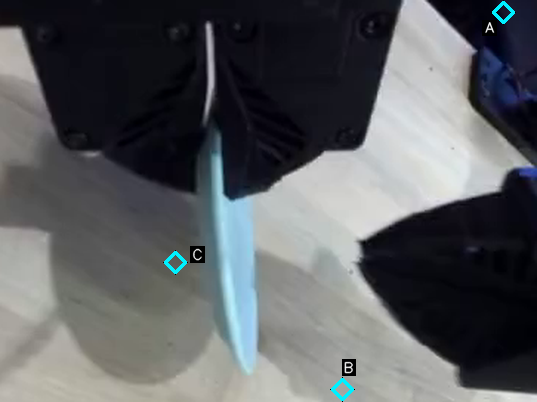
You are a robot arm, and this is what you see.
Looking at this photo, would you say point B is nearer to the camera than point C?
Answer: No
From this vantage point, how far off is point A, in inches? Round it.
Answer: Estimated at 57 inches.
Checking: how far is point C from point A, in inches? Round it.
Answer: They're about 57 inches apart.
